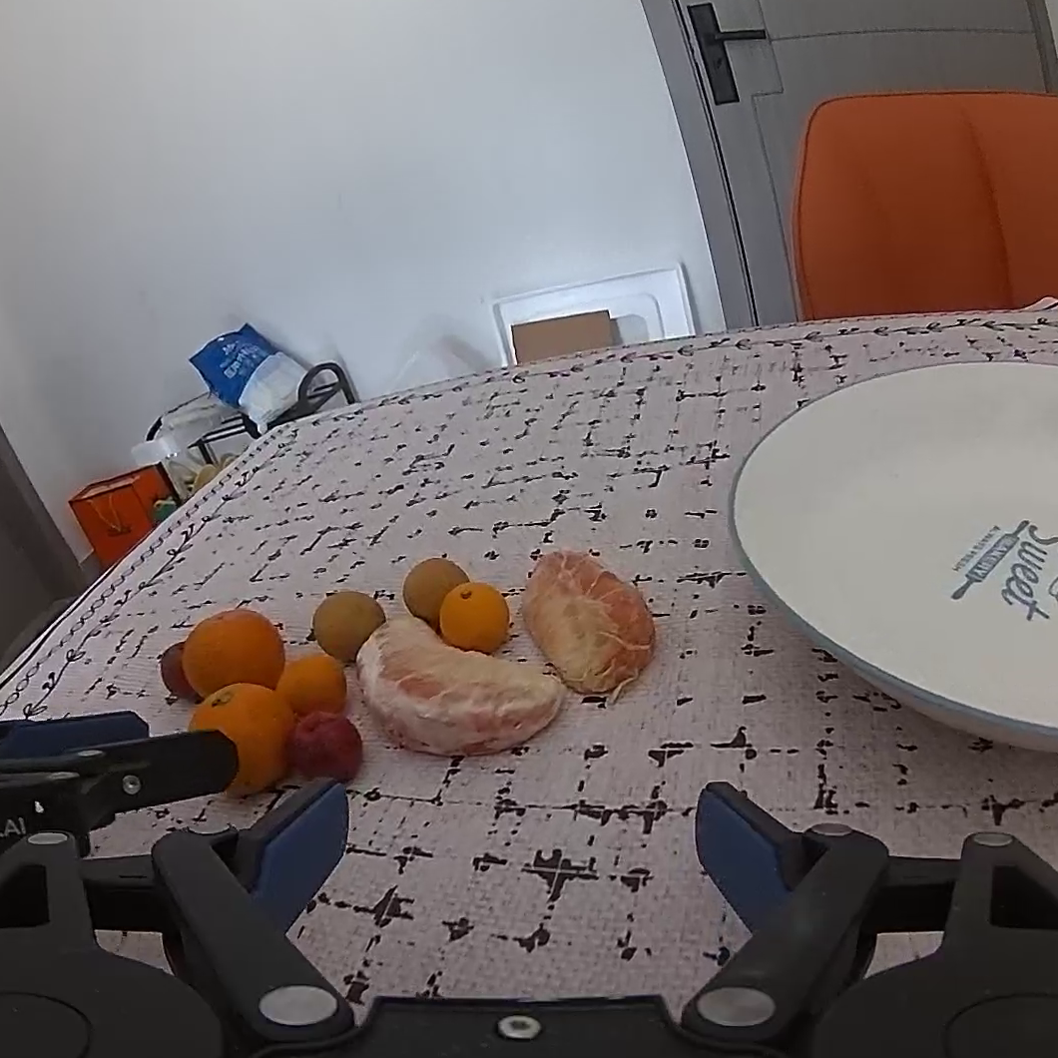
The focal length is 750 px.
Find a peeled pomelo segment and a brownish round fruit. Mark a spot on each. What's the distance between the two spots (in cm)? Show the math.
Peeled pomelo segment: pixel (439, 700), depth ≈ 22.0 cm
Brownish round fruit: pixel (428, 582), depth ≈ 27.8 cm
Difference across the image ≈ 3.9 cm
Depth difference = 27.8 − 22.0 = 5.8 cm
Total distance = √(difference across the image² + depth difference²) = √(3.9² + 5.8²) = 7.0 cm
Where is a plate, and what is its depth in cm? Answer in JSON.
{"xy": [1055, 560], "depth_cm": 20.1}
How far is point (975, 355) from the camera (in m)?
0.330
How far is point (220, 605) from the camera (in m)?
0.347
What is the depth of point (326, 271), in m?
1.757
